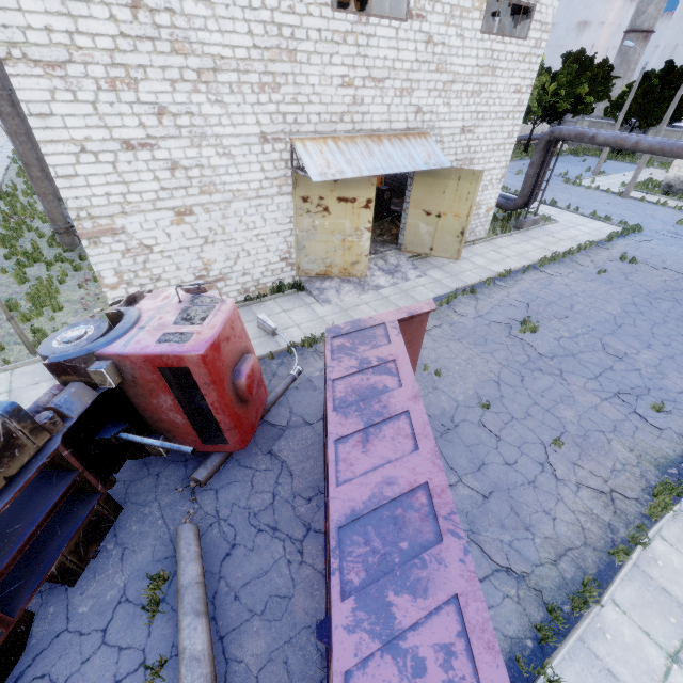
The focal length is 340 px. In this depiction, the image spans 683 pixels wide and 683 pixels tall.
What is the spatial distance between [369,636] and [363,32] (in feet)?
46.4

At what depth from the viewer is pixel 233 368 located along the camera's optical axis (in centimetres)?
675

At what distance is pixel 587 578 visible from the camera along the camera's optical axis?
236 inches

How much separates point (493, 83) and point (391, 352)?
14537mm

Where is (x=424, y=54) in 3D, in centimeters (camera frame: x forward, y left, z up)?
(1185, -287, 994)

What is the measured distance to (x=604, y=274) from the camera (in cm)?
1638

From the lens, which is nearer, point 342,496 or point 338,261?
point 342,496

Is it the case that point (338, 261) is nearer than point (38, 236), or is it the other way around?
point (338, 261)

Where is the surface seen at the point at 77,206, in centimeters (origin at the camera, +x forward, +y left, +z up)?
(895, 692, 354)

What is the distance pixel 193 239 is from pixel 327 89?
6.34 metres

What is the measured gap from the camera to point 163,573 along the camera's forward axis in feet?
18.8

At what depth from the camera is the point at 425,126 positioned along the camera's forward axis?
13.4 meters

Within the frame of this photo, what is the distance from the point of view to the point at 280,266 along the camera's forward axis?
13.3 m

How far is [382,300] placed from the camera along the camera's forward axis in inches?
535

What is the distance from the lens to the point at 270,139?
10.6 meters

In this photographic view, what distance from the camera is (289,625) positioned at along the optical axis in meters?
5.51

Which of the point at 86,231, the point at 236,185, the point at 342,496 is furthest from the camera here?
the point at 236,185

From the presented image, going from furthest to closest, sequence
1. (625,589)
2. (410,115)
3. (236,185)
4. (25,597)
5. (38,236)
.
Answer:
(38,236)
(410,115)
(236,185)
(625,589)
(25,597)

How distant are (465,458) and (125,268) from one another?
10958mm

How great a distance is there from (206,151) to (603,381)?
13672 mm

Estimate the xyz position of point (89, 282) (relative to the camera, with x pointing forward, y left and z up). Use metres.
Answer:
(13.70, 10.13, 2.38)

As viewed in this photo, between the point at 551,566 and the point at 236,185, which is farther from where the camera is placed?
the point at 236,185

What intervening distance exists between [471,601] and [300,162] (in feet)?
39.9
